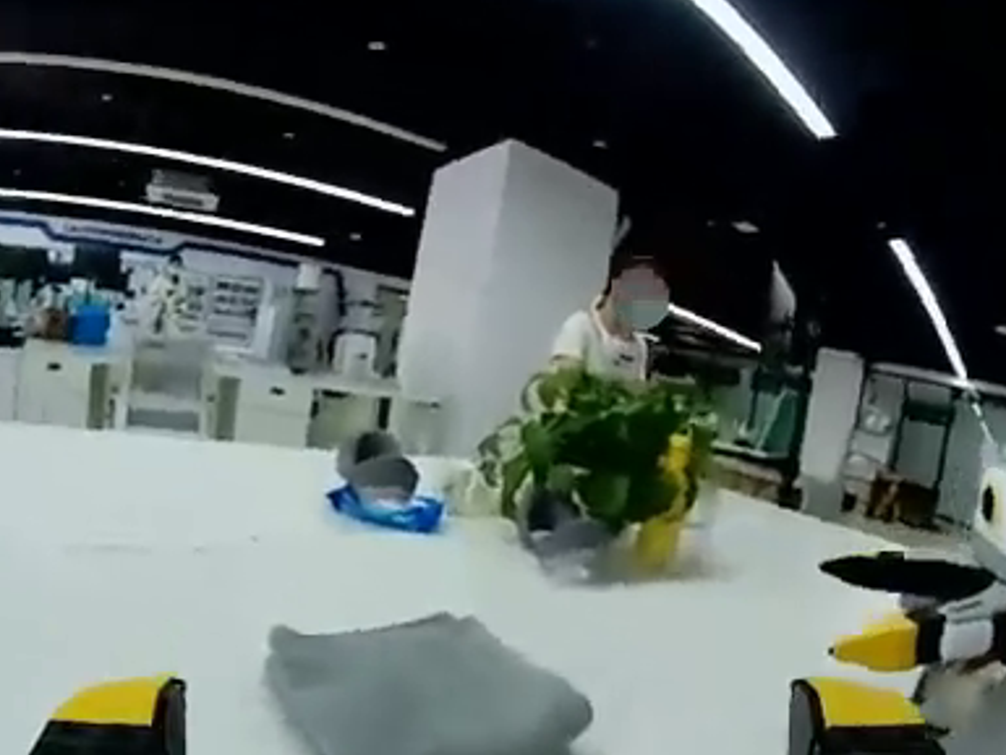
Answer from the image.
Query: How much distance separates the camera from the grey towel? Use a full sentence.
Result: Relative to the camera, the grey towel sits at a depth of 30.1 centimeters.
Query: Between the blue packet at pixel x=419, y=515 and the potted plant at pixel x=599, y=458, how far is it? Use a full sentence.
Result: The blue packet at pixel x=419, y=515 lies at a distance from the potted plant at pixel x=599, y=458 of about 27.6 centimeters.
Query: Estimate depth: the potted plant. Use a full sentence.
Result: The potted plant is at a depth of 79.9 centimeters.
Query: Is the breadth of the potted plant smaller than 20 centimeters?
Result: No.
